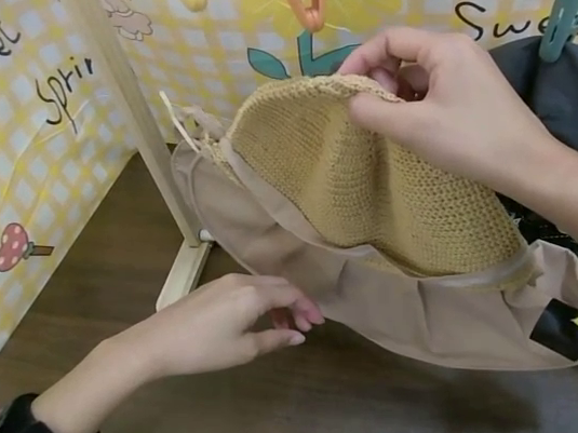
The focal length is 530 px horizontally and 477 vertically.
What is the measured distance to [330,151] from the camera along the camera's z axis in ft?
1.006

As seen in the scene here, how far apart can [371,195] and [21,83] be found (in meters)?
0.392

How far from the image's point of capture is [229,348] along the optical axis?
34.3 cm

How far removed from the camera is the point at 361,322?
43.7 centimetres

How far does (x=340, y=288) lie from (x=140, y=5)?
0.351 metres

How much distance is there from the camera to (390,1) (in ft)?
1.487

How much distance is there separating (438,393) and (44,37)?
56.4 centimetres

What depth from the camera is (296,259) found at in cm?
43.1

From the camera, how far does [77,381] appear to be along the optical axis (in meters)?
0.321

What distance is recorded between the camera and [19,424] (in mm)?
309

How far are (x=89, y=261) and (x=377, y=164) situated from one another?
0.430 meters

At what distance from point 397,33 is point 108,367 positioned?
0.865ft

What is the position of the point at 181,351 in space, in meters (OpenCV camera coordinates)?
(-0.065, 0.091, 0.334)

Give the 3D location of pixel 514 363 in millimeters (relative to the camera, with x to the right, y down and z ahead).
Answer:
(164, 119, 379)

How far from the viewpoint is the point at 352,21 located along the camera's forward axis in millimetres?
481

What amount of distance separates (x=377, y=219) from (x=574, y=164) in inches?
6.08

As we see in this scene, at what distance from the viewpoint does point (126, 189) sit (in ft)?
2.328

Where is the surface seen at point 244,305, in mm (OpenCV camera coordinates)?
(-28, 64, 349)
